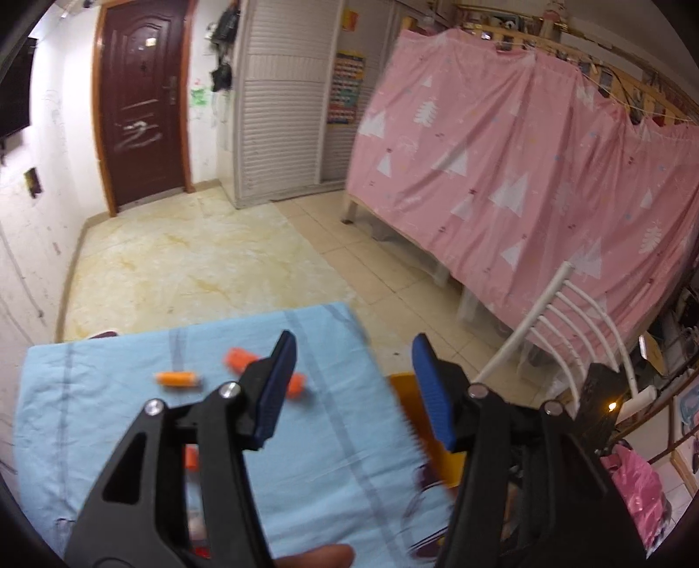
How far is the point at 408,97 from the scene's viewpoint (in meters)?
1.327

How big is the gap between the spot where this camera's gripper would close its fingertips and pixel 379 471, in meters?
0.186

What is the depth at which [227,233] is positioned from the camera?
1728 millimetres

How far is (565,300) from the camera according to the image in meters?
0.445

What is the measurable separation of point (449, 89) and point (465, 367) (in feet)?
4.863

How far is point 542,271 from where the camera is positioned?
103.9 cm

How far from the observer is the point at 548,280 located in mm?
1034

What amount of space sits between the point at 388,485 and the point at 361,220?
1.991 m

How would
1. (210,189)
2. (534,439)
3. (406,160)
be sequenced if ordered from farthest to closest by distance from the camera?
(210,189)
(406,160)
(534,439)

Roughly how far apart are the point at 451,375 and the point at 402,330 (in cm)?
129.9

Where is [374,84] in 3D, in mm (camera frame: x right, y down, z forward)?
(195, -1759, 2011)

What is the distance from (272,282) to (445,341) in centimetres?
99.0

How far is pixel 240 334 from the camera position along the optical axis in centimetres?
31.7

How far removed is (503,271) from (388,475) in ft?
3.916

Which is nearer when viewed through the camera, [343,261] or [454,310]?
[454,310]

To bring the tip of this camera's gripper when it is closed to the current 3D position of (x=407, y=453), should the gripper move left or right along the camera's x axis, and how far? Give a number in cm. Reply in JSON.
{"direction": "right", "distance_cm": 5.8}

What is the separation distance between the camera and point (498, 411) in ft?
0.205

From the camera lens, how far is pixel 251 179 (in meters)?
1.917

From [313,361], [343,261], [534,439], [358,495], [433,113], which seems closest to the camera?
[534,439]

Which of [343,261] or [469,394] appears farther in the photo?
[343,261]

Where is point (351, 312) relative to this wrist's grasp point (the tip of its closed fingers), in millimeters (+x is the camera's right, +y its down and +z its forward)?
(-2, 16, 252)

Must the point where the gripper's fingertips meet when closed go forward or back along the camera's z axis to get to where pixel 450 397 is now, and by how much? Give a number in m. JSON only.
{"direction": "back", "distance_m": 0.060}

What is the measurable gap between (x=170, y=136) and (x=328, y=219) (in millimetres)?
1635

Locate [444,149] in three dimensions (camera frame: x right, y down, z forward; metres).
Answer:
(0.488, -0.682, 1.279)

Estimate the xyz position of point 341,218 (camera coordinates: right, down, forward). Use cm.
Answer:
(-8.9, -44.9, 206.4)

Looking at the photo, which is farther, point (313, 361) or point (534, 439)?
point (313, 361)

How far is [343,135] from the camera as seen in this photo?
2203mm
